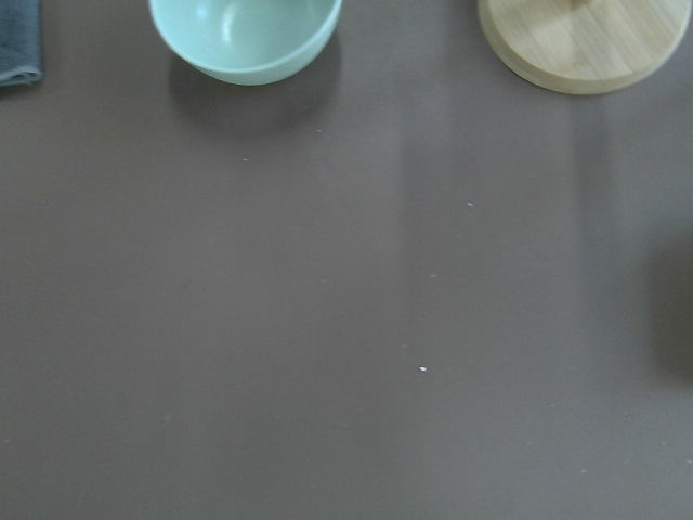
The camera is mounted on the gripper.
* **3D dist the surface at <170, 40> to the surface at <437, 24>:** 19.5 cm
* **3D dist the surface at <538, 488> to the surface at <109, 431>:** 29.2 cm
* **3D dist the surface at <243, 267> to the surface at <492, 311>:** 17.8 cm
